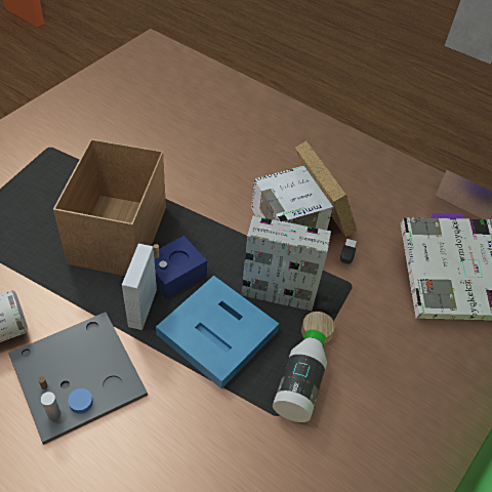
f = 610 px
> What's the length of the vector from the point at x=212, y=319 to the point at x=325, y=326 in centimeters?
16 cm.
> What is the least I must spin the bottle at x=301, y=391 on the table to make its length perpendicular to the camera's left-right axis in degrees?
14 degrees.
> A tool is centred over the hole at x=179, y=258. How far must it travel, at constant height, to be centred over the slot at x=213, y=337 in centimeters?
14 cm.
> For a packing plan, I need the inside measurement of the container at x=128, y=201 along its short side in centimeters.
12 cm.
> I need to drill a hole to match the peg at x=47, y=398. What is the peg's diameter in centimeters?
2 cm.
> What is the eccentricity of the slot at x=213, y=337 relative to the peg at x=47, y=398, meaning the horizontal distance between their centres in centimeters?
24 cm.
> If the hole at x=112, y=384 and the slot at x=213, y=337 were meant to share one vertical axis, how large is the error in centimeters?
15 cm.
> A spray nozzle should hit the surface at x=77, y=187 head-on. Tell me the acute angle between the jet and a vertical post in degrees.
90 degrees.
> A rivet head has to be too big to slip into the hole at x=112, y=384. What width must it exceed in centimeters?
3 cm.
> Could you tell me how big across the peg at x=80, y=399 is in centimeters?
3 cm.
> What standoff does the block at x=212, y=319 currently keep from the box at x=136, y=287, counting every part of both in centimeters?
2 cm.
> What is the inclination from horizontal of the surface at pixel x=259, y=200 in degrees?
89 degrees.
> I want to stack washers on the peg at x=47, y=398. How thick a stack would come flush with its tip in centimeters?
5 cm.
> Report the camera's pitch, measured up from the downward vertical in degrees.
40 degrees.
